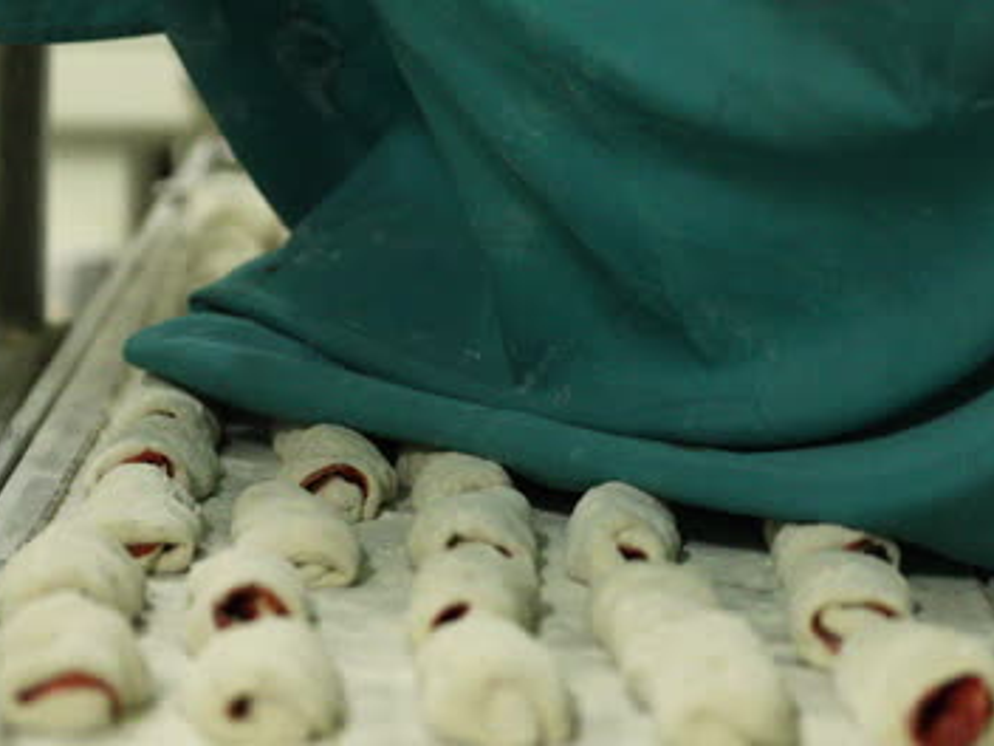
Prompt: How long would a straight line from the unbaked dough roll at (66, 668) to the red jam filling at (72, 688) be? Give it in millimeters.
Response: 8mm

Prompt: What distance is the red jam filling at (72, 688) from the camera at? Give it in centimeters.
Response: 108.5cm

